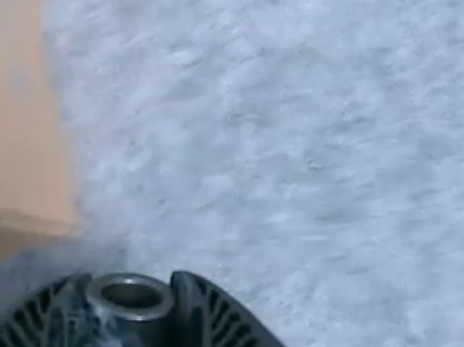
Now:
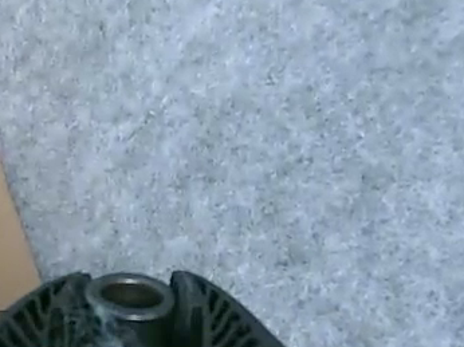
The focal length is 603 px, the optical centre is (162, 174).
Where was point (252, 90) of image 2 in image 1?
[325, 40]
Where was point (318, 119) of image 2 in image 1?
[386, 82]
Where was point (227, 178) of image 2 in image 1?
[279, 125]
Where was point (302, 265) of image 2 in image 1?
[339, 224]
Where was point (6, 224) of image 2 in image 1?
[50, 129]
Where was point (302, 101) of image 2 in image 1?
[373, 60]
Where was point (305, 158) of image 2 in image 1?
[363, 119]
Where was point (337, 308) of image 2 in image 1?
[368, 269]
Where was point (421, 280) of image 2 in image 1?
[457, 256]
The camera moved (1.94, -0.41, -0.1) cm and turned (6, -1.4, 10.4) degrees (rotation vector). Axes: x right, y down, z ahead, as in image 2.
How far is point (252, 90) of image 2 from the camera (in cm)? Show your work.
Match in image 1: (325, 40)
Lens distortion: small
Without the rotation = (325, 40) rotated by (-6, 1.4, -10.4) degrees = (317, 76)
Shift in x = 317 - 252 = 65 px
Pixels from centre = 317 - 162 = 155 px
Depth = (focal length * move right - pixels from centre * move ahead) / shift = (603 * 1.94 - 155 * (-0.1)) / 65 = (1169.82 - (-15.5)) / 65 = 1185.32 / 65 = 18.2 cm
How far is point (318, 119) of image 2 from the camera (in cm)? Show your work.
Match in image 1: (386, 82)
Lens distortion: small
Without the rotation = (386, 82) rotated by (-6, 1.4, -10.4) degrees = (385, 105)
Shift in x = 385 - 318 = 67 px
Pixels from centre = 385 - 162 = 223 px
Depth = (focal length * move right - pixels from centre * move ahead) / shift = (603 * 1.94 - 223 * (-0.1)) / 67 = (1169.82 - (-22.3)) / 67 = 1192.12 / 67 = 17.8 cm
